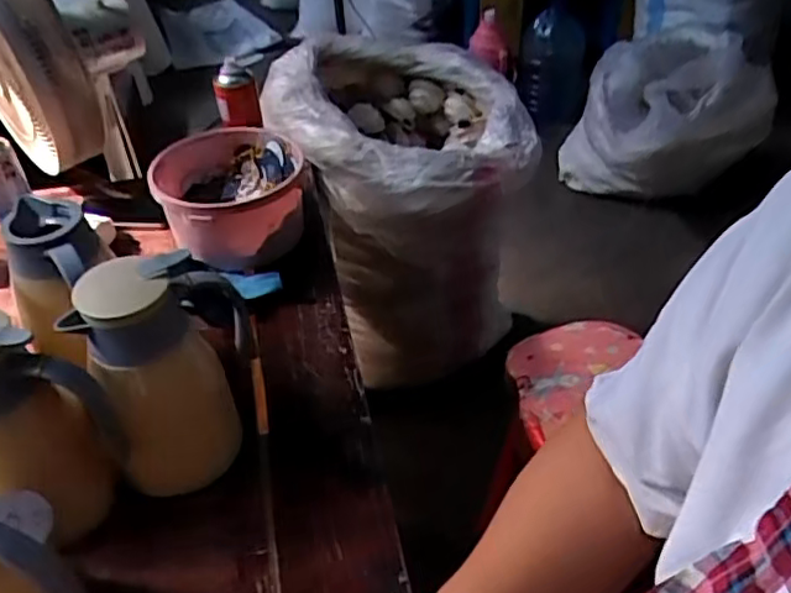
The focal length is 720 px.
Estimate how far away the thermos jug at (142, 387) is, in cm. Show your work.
Endpoints: (152, 257), (152, 495)
True span: about 24.7 cm
Apparent span = 495 - 257 = 238 px
Depth = focal length * true span / apparent span = 720 * 24.7 / 238 = 74.7 cm
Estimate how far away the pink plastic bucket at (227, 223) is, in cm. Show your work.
Endpoints: (147, 180), (304, 180)
True span: about 24.7 cm
Apparent span = 304 - 147 = 157 px
Depth = focal length * true span / apparent span = 720 * 24.7 / 157 = 113.3 cm
